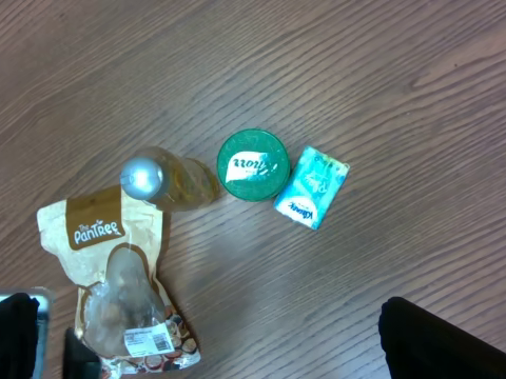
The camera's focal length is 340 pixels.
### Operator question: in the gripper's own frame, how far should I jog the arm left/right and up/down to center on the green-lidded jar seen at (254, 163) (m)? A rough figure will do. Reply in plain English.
To line the gripper up with the green-lidded jar seen at (254, 163) in its own frame, it should move 0.03 m to the right and 0.03 m down.

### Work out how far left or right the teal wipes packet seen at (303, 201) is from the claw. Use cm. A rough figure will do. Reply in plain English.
The off-center distance of the teal wipes packet seen at (303, 201) from the gripper centerline is 9 cm to the right.

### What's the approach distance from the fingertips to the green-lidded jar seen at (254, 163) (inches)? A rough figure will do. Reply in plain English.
Projected onto the approach axis, the distance from the fingertips to the green-lidded jar seen at (254, 163) comes to 8 in.

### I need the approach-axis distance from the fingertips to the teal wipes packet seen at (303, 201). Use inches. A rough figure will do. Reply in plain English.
Looking down the gripper's axis, the fingertips are behind the teal wipes packet seen at (303, 201) by 10 in.

